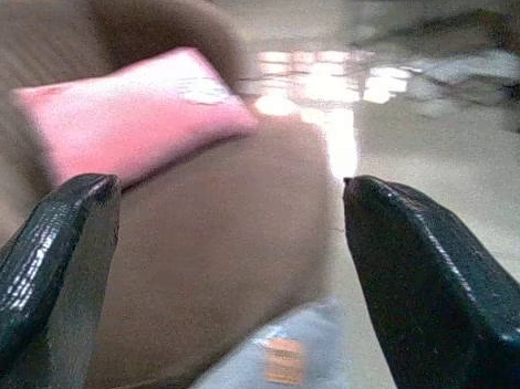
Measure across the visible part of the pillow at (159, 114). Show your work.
Physical span ~ 36.6 cm
Endpoints: (43, 144), (235, 96)
Apparent span = sqrt((235 - 43)**2 + (144 - 96)**2) = 198 px
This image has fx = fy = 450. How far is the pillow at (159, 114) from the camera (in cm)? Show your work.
Depth = focal length * physical span / apparent span = 450 * 36.6 / 198 = 83.2 cm
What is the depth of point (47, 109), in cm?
81.6
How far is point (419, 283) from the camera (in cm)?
7.2
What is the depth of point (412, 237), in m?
0.075
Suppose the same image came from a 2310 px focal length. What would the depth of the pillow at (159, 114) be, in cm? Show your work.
Depth = focal length * physical span / apparent span = 2310 * 36.6 / 198 = 427.0 cm
